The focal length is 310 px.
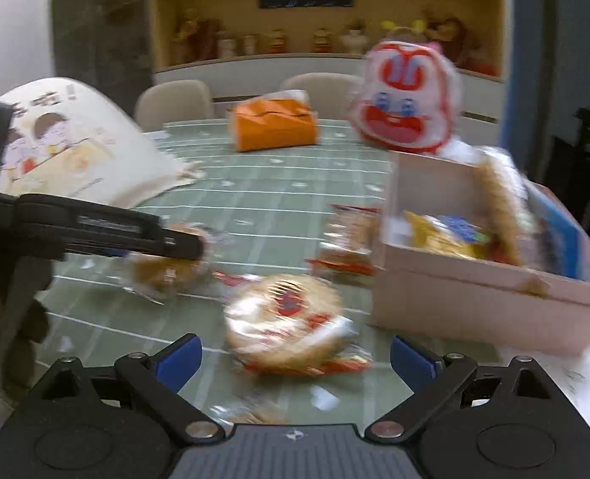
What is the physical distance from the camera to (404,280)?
18.1cm

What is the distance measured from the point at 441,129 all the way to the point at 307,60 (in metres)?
0.947

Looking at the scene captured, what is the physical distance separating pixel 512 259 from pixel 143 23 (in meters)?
1.795

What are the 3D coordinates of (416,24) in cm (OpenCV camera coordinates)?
(56.7, -103.3, 115.7)

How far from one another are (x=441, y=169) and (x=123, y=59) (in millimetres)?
1754

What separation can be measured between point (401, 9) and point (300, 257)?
1530 mm

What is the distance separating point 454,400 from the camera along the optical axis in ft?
0.216

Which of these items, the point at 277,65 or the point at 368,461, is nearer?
the point at 368,461

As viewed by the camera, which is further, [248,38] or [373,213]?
[248,38]

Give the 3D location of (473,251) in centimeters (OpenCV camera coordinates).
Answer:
(15.8, 0.8, 24.7)

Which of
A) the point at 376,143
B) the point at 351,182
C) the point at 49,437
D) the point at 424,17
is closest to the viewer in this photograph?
the point at 49,437

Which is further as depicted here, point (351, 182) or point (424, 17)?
point (424, 17)

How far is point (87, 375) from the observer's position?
0.227ft

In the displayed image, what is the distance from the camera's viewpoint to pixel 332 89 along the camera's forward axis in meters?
1.014

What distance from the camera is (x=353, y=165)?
18.64 inches

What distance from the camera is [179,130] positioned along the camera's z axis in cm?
67.3

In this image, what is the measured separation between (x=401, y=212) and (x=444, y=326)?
0.578 ft

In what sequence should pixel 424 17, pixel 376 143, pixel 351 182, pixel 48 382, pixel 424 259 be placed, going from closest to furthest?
pixel 48 382 < pixel 424 259 < pixel 351 182 < pixel 376 143 < pixel 424 17

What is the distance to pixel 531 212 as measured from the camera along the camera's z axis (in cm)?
23.4

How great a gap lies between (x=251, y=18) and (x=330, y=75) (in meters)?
0.724

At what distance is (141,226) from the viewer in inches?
6.13

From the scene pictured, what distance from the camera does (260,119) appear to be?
1.693 feet

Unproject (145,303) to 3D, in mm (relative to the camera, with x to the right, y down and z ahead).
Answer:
(-119, 50, 228)
